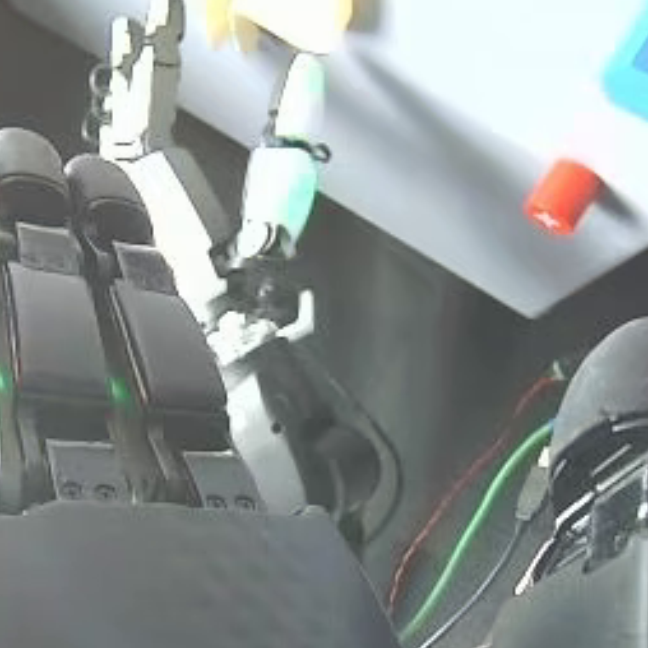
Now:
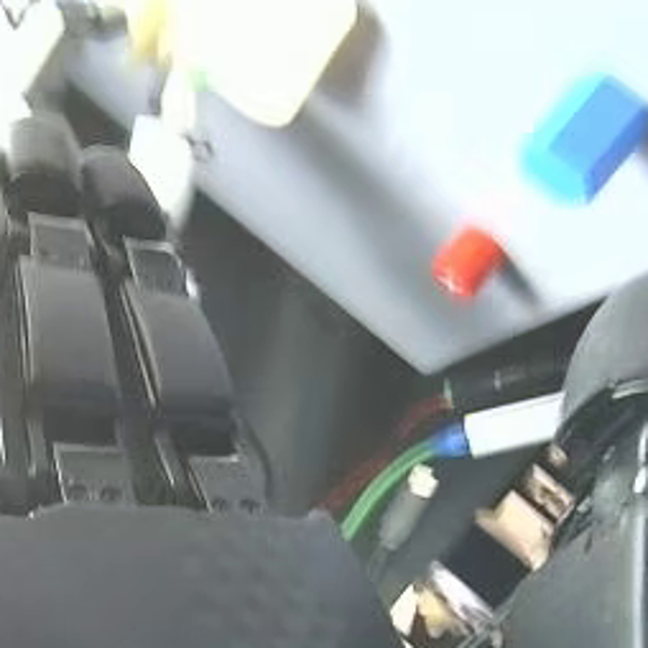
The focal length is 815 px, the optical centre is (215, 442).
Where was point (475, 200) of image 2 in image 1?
[561, 132]
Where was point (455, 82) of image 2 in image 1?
[525, 19]
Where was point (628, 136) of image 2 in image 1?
out of view
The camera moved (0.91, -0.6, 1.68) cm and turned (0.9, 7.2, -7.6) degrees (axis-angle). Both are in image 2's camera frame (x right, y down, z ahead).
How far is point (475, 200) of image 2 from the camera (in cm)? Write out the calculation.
In image 1: (561, 132)
Lens distortion: too large to triangulate
Depth: about 43.7 cm
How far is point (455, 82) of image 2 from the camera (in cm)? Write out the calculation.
In image 1: (525, 19)
Lens distortion: too large to triangulate
Depth: about 35.7 cm
